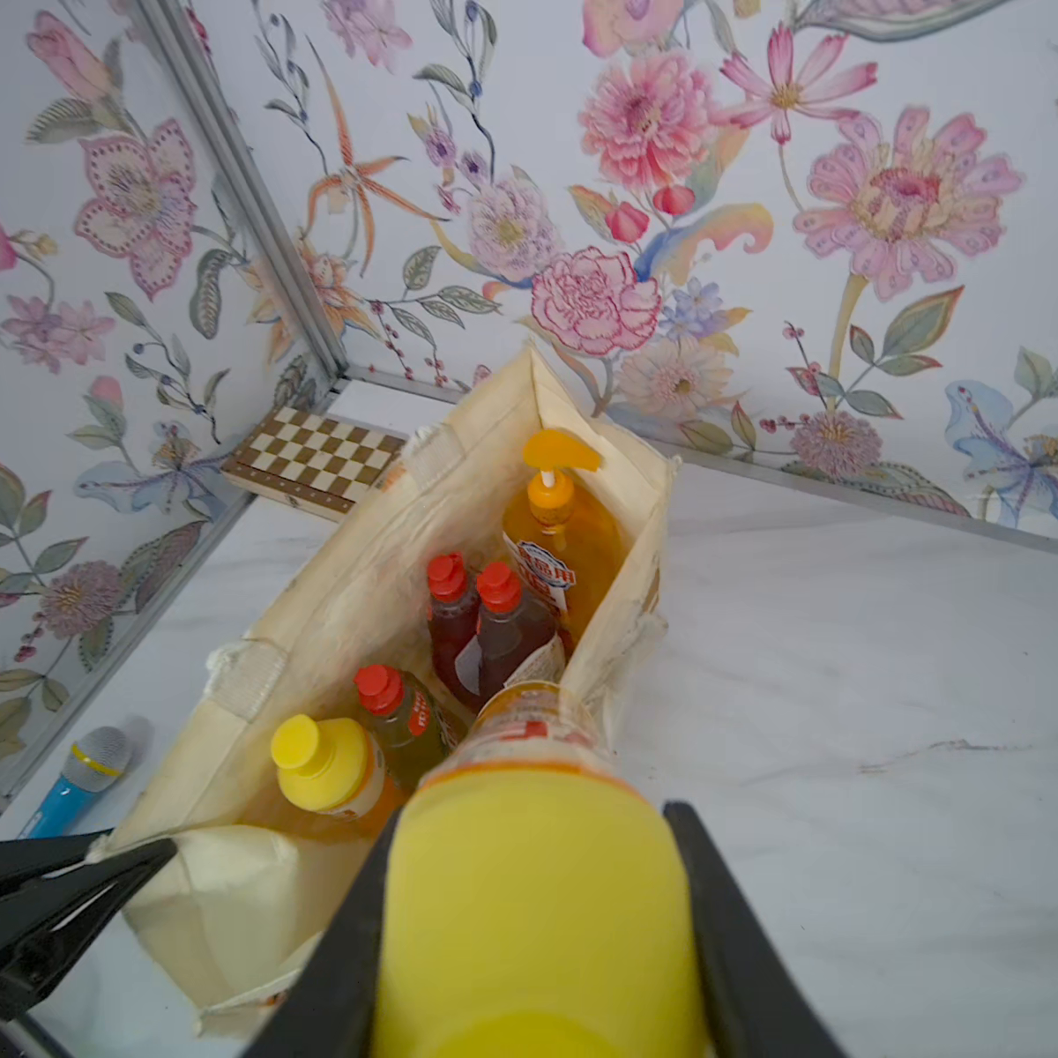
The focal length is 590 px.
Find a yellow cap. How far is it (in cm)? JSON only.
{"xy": [318, 751], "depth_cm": 33.9}
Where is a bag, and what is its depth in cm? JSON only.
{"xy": [347, 614], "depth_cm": 38.5}
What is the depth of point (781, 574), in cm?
61.9
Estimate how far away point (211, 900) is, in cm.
30.8
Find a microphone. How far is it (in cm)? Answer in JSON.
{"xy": [94, 762], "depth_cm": 56.5}
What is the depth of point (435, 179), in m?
0.631
